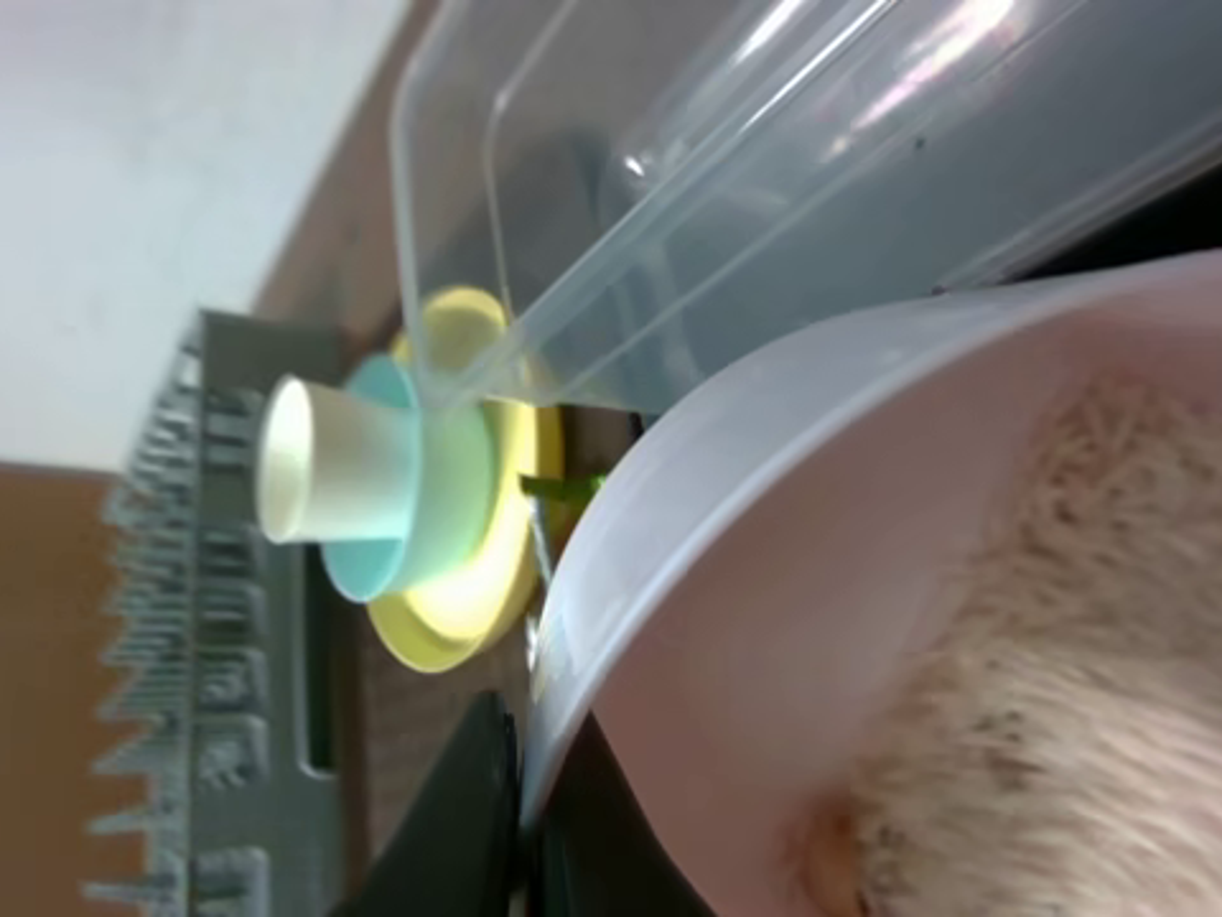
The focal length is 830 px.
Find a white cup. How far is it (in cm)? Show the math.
Position in the image: (334, 487)
Opposite edges: (331, 540), (341, 392)
Apparent span = √((341 - 331)² + (540 - 392)²) = 148 px
Real span ≈ 6.6 cm
Distance from the camera = focal length × real span / apparent span = 830 × 6.6 / 148 = 37.0 cm
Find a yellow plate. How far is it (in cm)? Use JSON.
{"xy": [436, 622], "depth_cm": 41.7}
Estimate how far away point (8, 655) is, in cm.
100.8
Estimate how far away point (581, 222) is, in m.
0.30
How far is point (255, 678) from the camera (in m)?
0.49
